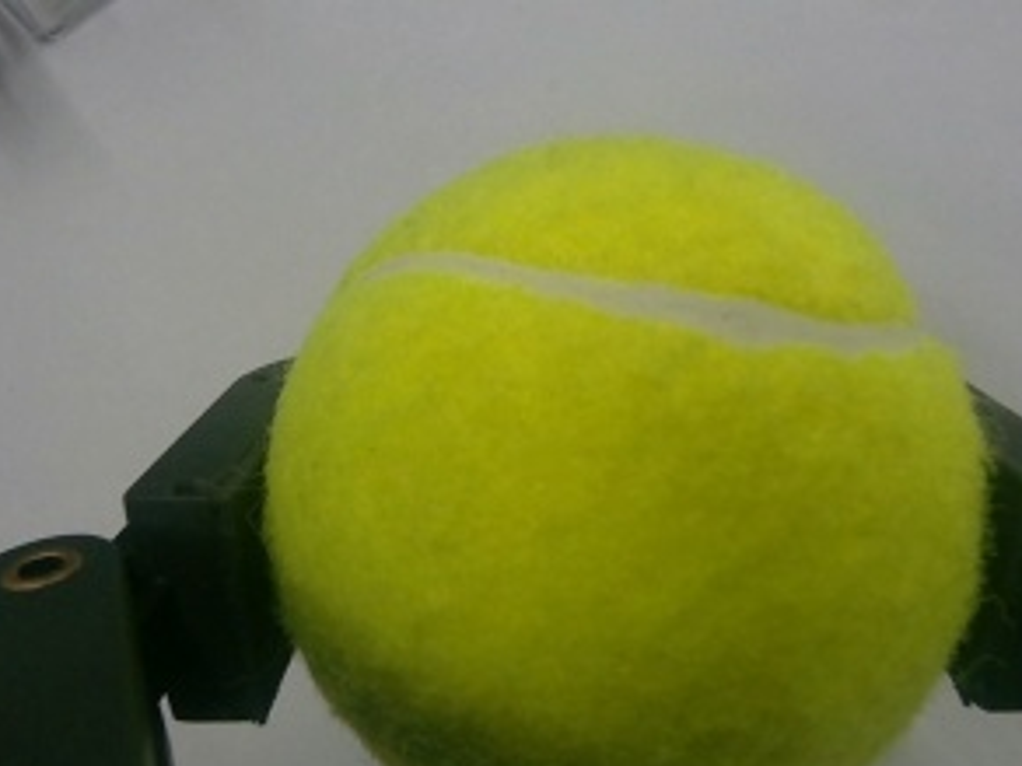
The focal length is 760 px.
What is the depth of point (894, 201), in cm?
18.1
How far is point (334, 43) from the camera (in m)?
0.258
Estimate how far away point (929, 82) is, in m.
0.193
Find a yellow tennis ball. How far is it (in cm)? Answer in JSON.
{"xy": [617, 487], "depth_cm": 5.7}
